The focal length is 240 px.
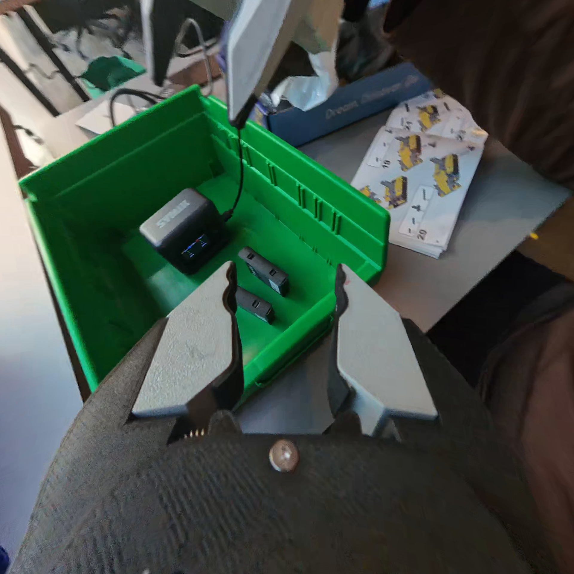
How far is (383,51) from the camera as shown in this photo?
0.296 m

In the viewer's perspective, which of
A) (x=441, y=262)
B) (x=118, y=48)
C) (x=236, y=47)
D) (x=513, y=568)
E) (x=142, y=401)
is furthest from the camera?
(x=118, y=48)

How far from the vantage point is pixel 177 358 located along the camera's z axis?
7.5cm

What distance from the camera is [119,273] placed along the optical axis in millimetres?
265

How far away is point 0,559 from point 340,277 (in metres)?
0.236

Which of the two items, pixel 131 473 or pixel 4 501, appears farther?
pixel 4 501

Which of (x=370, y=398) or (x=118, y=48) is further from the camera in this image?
(x=118, y=48)

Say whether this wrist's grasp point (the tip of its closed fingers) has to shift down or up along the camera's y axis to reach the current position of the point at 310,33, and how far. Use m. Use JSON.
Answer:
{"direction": "up", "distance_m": 0.102}

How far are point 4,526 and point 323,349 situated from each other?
0.231 metres

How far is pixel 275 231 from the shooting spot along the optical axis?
0.976 ft

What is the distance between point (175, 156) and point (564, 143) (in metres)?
0.400

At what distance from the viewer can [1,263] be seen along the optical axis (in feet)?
0.756

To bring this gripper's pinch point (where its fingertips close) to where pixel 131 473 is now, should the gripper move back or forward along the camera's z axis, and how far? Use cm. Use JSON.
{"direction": "back", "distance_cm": 10.5}

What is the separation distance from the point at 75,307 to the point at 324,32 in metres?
0.220

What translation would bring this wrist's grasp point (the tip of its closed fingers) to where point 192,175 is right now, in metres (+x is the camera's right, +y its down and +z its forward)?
(-0.131, -0.141, 0.183)

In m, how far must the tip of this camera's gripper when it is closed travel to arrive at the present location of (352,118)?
0.330

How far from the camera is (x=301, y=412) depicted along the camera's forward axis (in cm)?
21.1

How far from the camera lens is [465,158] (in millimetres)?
290

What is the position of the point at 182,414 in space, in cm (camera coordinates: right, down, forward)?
(-2.7, 3.3, 6.2)

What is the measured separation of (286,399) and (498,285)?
33.8cm

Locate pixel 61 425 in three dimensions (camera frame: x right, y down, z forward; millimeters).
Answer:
(-149, 92, 159)

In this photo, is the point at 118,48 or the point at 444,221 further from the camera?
the point at 118,48

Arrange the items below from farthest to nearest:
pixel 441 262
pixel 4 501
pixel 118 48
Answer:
1. pixel 118 48
2. pixel 441 262
3. pixel 4 501

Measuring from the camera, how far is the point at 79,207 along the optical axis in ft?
0.909

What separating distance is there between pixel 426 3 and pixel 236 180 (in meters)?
0.247

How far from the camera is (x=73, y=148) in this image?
0.440m

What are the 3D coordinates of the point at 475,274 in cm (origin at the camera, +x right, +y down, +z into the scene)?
(19.0, -1.2, 24.3)
